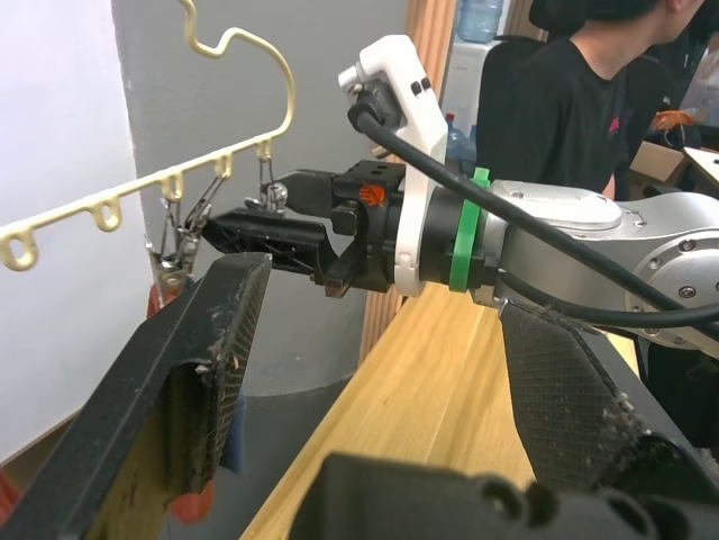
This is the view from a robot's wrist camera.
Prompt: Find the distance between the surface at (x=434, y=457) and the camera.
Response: 14.3 in

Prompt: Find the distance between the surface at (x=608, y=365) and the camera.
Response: 2.7 in

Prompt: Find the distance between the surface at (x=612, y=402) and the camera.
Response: 2.5 in

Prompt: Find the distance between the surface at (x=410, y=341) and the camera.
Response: 19.4 in

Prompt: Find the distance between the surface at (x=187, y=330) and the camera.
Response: 2.6 in

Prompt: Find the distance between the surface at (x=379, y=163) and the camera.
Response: 8.8 in

